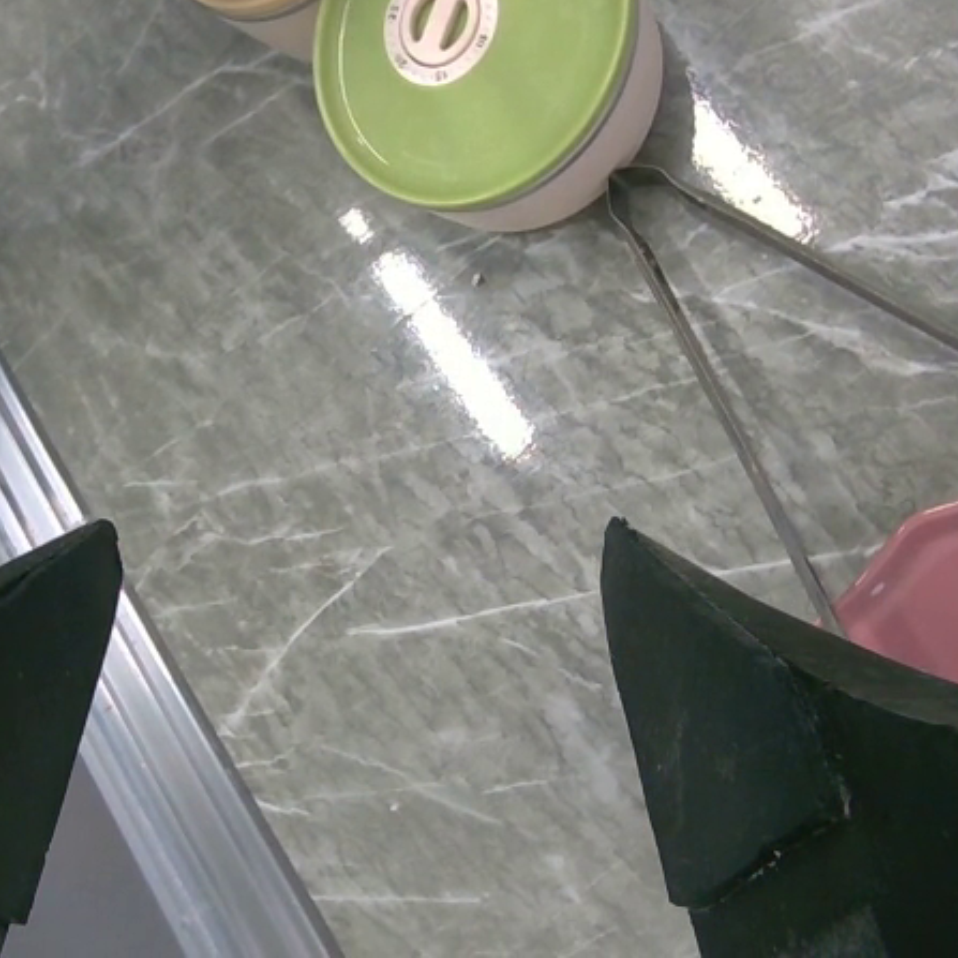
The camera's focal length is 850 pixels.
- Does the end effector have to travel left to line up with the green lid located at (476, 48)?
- No.
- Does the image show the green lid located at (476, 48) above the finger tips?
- Yes.
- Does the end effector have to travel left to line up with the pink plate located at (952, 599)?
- No.
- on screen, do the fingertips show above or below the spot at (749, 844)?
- The fingertips appear above the spot at (749, 844) in the image.
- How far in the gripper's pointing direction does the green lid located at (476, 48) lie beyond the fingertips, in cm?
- Looks like 20.1 cm.
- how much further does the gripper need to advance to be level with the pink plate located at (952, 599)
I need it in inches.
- 2.3 in forward.
